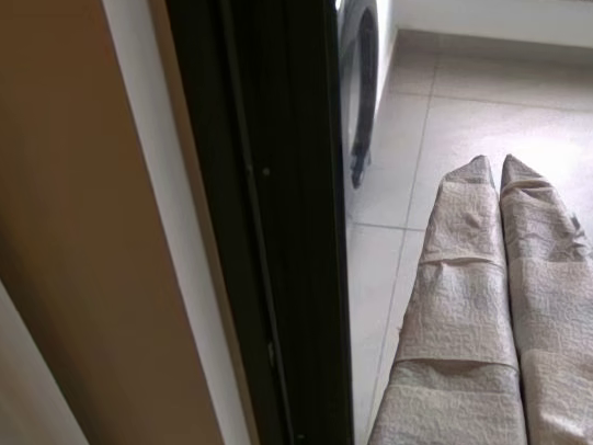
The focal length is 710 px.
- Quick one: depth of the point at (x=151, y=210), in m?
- about 0.642m
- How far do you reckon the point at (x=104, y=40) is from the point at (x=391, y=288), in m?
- about 1.100m
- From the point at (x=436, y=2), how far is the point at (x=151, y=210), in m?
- about 1.677m
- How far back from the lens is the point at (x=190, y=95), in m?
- about 0.651m
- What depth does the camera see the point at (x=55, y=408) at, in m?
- about 0.767m
